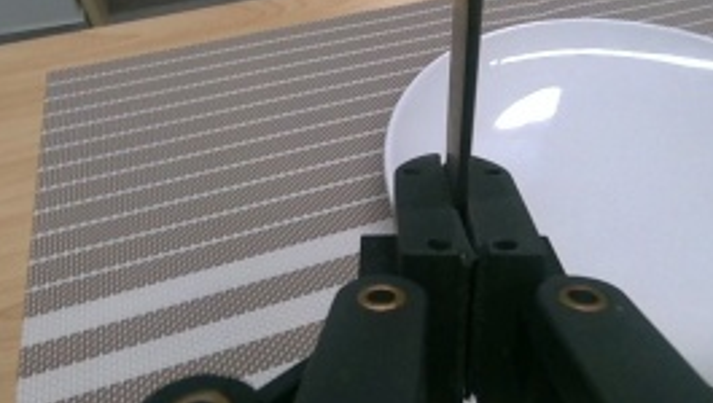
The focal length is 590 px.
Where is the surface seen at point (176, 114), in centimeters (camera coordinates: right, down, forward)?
(-8.4, -4.1, 27.6)

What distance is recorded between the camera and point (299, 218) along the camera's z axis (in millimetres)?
229

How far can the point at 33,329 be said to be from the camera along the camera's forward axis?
0.20 meters

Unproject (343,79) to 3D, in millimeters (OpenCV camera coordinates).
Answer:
(-6, -61, 289)

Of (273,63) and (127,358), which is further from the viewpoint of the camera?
(273,63)

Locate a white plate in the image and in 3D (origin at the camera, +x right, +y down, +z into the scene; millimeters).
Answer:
(679, 184), at (130, -7, 227)

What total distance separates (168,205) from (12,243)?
0.06 metres

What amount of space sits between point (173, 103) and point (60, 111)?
0.05m

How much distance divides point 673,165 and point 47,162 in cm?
26.6

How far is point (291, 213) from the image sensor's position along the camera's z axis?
0.23 m

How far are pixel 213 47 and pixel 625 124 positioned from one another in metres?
0.21

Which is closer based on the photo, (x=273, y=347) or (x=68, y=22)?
(x=273, y=347)

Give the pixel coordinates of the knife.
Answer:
[466,12]

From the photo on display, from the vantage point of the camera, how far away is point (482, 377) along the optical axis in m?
0.07

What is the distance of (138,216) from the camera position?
234mm

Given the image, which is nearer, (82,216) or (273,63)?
(82,216)

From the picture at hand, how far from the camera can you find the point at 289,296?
206 mm

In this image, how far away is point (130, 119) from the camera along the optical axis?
0.27 m

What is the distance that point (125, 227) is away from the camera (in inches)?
9.07
